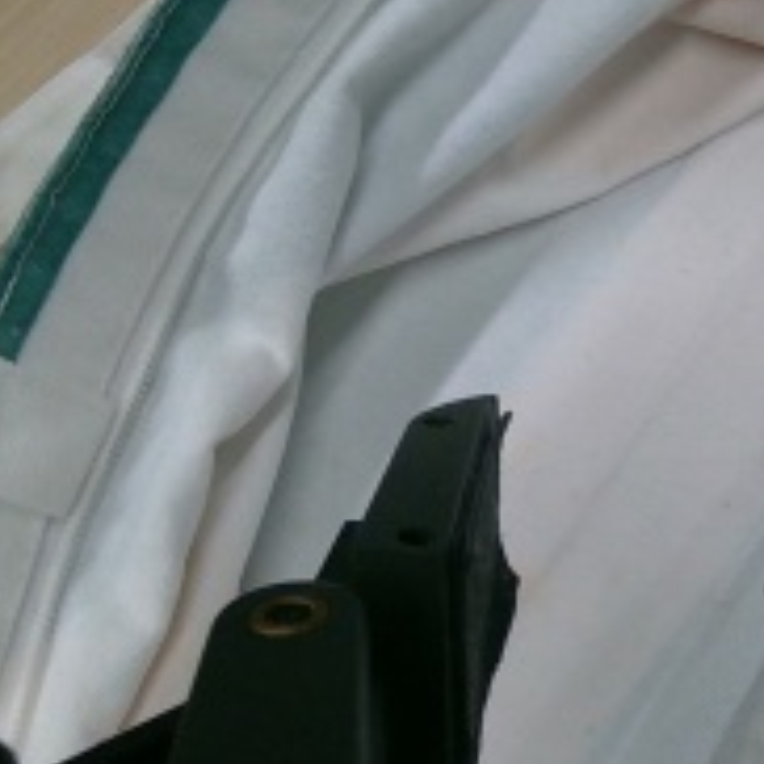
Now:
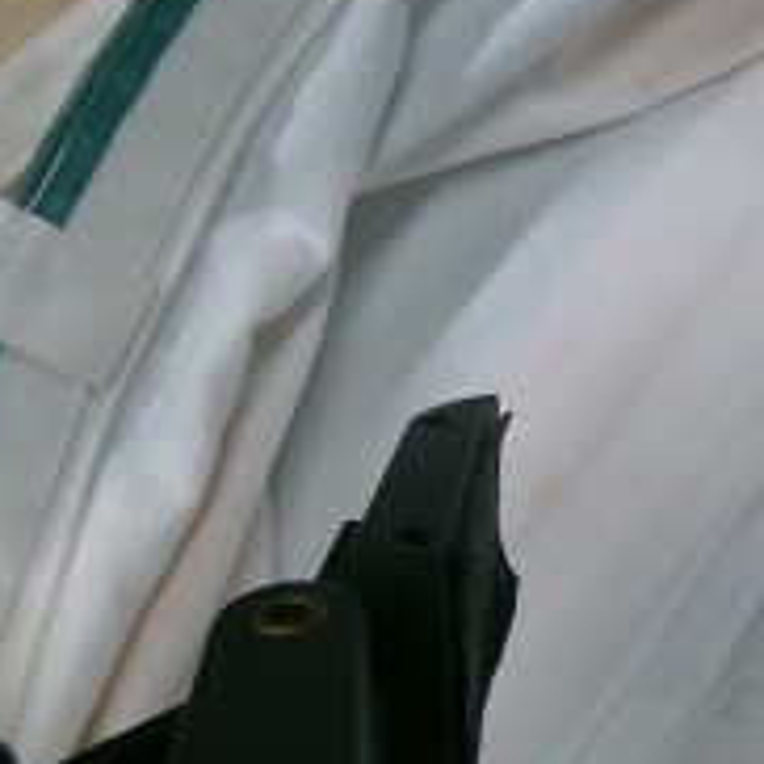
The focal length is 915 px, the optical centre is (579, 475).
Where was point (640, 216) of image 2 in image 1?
[604, 302]
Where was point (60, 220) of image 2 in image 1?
[12, 353]
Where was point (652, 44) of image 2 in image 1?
[609, 125]
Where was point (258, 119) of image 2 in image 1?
[212, 231]
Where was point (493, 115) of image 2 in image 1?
[452, 206]
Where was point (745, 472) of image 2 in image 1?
[718, 566]
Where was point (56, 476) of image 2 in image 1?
[18, 612]
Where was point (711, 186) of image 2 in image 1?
[674, 270]
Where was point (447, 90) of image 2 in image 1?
[403, 189]
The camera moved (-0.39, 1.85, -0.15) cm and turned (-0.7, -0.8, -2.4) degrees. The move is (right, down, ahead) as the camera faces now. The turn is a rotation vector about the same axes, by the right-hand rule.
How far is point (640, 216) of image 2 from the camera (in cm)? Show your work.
Match in image 1: (604, 302)
Lens distortion: small
Without the rotation = (604, 302) rotated by (0.7, 0.8, 2.4) degrees = (624, 292)
Shift in y = 292 - 216 = 76 px
Pixels from centre = 292 - 475 = -183 px
Depth = (focal length × move down - pixels from centre × move ahead) / shift = (915 × 1.85 - (-183) × (-0.15)) / 76 = (1692.75 - 27.45) / 76 = 1665.3 / 76 = 21.9 cm
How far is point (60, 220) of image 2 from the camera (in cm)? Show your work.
Match in image 1: (12, 353)
Lens distortion: small
Without the rotation = (12, 353) rotated by (0.7, 0.8, 2.4) degrees = (34, 319)
Shift in y = 319 - 220 = 99 px
Pixels from centre = 319 - 475 = -156 px
Depth = (focal length × move down - pixels from centre × move ahead) / shift = (915 × 1.85 - (-156) × (-0.15)) / 99 = (1692.75 - 23.4) / 99 = 1669.35 / 99 = 16.9 cm
